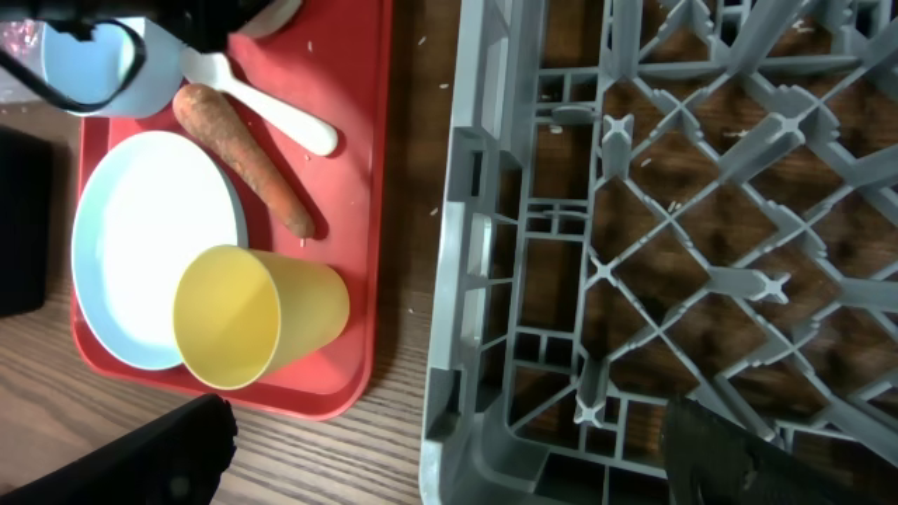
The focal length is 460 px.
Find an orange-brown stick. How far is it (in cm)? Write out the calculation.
Location: (206, 117)
Edges: (181, 89), (311, 220)
Size in pixels = √((311 − 181)² + (220 − 89)²) = 185 px
Physical size ≈ 13.3 cm
Distance from the camera = focal length × physical size / size in pixels = 460 × 13.3 / 185 = 33.1 cm
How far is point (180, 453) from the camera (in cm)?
7.7
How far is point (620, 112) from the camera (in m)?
0.247
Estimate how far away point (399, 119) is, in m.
0.298
